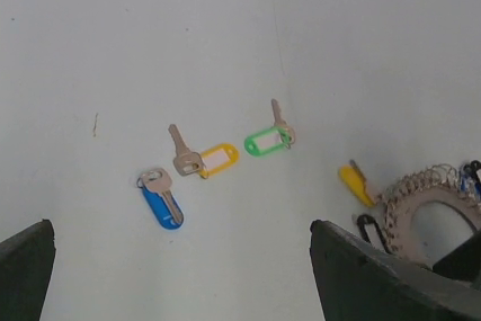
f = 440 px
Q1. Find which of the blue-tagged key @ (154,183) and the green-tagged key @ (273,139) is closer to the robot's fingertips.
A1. The blue-tagged key.

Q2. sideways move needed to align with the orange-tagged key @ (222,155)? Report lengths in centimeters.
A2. 3.7 cm right.

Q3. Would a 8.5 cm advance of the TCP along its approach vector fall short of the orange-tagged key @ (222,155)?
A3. Yes.

